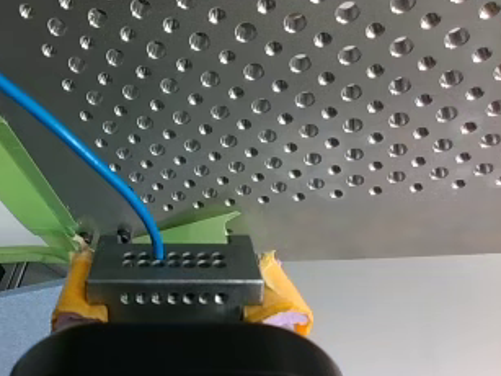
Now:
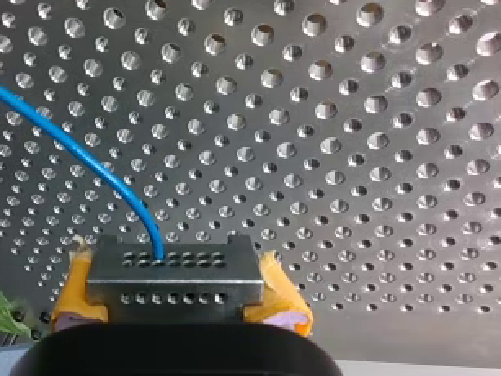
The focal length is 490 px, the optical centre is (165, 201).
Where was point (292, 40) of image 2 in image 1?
out of view
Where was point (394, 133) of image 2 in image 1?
out of view
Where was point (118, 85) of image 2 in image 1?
out of view
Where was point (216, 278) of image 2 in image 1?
moved
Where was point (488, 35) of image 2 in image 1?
out of view
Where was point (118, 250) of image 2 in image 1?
on the gripper
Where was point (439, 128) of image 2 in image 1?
out of view
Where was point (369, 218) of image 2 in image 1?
out of view
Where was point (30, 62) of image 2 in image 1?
out of view
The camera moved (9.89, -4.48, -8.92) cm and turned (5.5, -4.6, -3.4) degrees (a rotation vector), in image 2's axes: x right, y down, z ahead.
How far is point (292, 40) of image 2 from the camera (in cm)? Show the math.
Match in image 1: out of view, so can't triangulate
Estimated depth ≈ 19.9 cm
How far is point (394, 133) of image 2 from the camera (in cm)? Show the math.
Match in image 1: out of view, so can't triangulate
Estimated depth ≈ 21.8 cm
